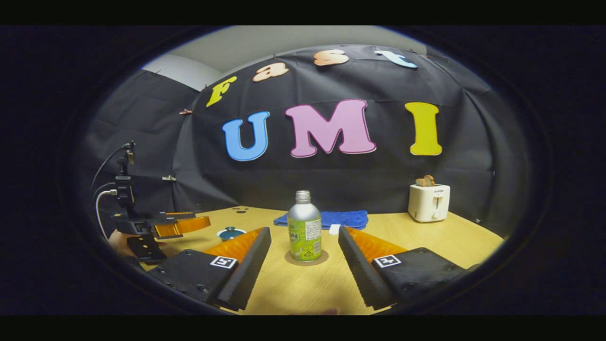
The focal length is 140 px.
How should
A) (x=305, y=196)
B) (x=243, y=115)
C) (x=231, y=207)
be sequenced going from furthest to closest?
(x=231, y=207) → (x=243, y=115) → (x=305, y=196)

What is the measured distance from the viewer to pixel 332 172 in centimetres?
59.2

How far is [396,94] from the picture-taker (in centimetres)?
39.3

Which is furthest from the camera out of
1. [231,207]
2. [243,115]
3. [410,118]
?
[231,207]

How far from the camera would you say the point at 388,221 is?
0.449 m

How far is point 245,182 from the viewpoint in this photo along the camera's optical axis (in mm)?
750

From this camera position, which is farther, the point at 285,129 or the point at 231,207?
the point at 231,207

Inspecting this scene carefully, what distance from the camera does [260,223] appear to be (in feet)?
1.796

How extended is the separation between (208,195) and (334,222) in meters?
0.776

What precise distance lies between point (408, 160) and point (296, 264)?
0.585 metres

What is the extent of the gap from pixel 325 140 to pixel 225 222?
0.606 meters

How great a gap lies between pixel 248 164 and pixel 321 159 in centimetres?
38.3

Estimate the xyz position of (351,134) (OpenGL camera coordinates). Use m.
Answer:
(0.192, 0.216, -0.521)

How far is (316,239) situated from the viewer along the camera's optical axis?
0.859 ft

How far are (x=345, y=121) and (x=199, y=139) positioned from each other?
852mm

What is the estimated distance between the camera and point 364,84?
1.407 ft

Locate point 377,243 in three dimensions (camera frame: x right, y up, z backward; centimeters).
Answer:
(6.3, -5.9, -9.8)

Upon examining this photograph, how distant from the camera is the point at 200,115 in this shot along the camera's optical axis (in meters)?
0.631

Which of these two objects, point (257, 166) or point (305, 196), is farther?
point (257, 166)

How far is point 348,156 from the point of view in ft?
1.814

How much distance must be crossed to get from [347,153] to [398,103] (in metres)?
0.379

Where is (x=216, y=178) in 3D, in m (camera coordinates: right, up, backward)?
(-0.546, 0.022, -0.773)
